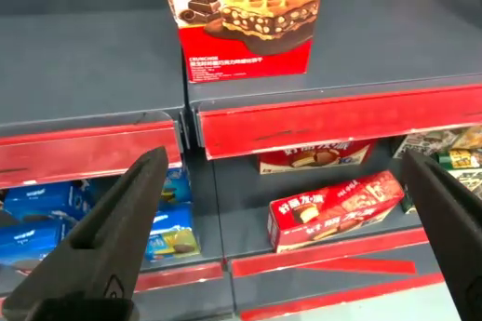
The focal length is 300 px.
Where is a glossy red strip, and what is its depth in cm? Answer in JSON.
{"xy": [296, 124], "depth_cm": 23.3}
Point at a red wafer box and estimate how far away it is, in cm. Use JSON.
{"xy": [313, 215], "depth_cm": 47.7}
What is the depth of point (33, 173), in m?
0.216
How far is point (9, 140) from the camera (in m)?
0.208
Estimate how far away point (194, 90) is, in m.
0.225
